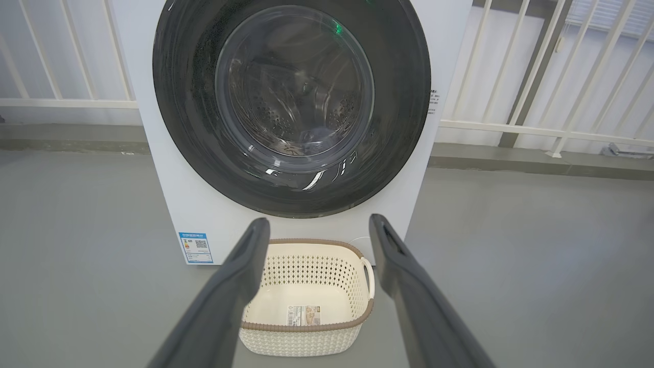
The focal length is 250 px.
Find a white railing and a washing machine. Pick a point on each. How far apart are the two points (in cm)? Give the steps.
White railing: at (78, 101), depth ≈ 108.8 cm
Washing machine: at (292, 88), depth ≈ 47.2 cm
Difference in the image plane ≈ 108.9 cm
Depth difference = 108.8 − 47.2 = 61.6 cm
Distance = √(difference in the image plane² + depth difference²) = √(108.9² + 61.6²) = 125.1 cm
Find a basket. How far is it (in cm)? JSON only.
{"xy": [314, 276], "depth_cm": 61.2}
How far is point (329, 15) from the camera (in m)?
0.380
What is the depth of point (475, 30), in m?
1.147
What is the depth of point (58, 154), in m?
1.149
